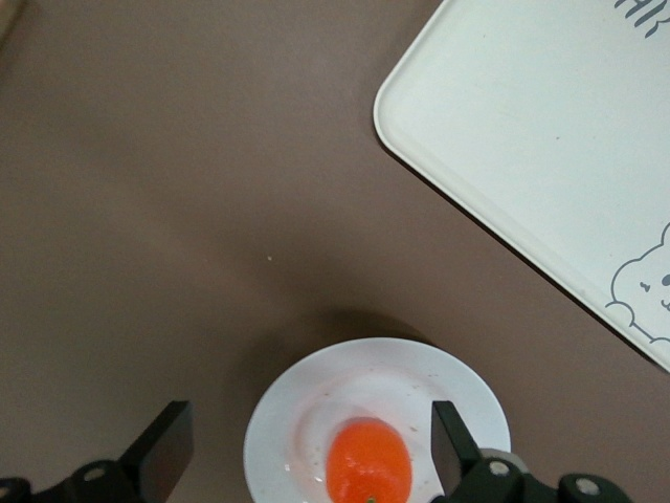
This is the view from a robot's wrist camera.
To grasp the orange at pixel (367, 461), the jaws have to slide right.
To be level with the plate at pixel (314, 398), the gripper must still advance 0.186 m.
In the gripper's frame, the orange at pixel (367, 461) sits relative to its pointing line, up or down, at 0.124 m down.
The forward distance from the fingertips along the tool axis to the orange at pixel (367, 461) is 0.163 m.
